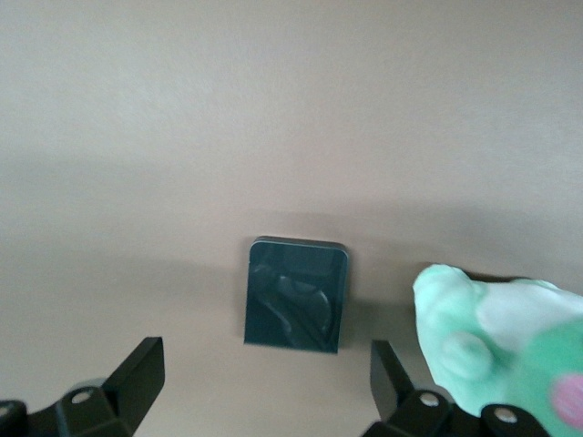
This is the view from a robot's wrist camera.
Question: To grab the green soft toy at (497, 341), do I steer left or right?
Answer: right

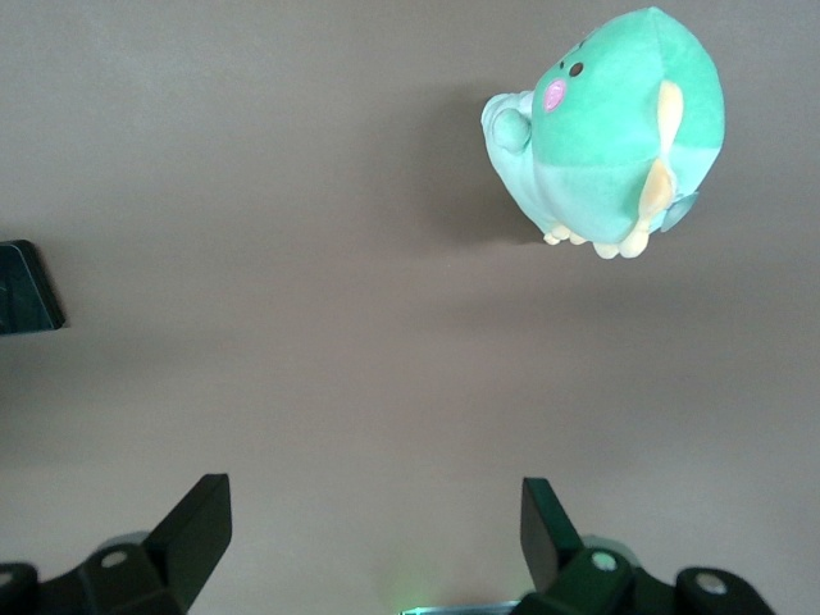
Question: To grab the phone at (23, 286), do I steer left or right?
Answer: left

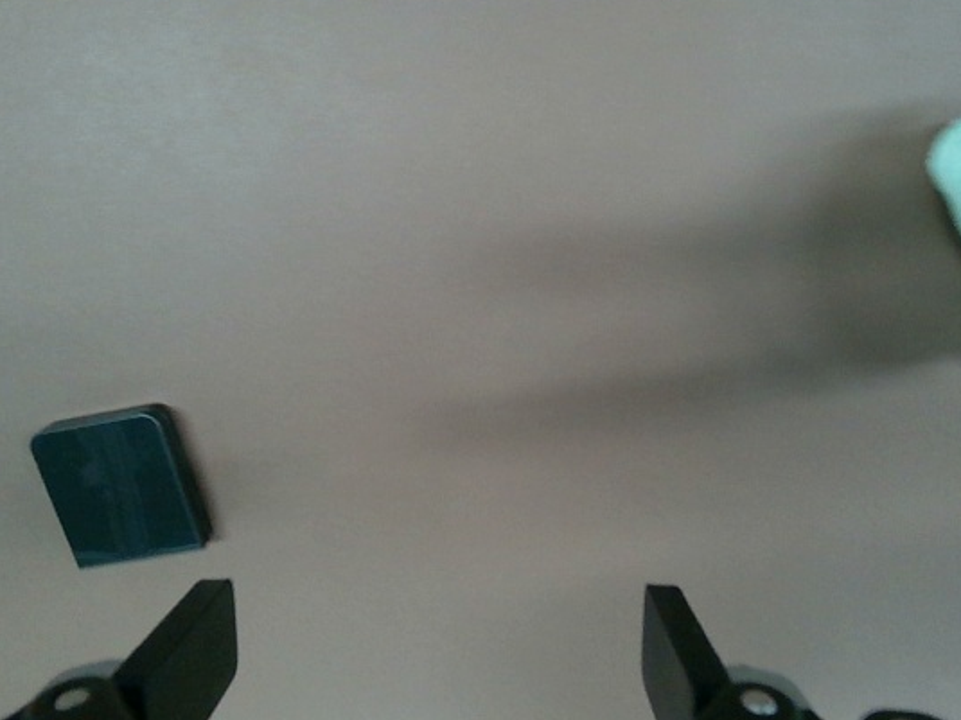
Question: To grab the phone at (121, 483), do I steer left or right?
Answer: left

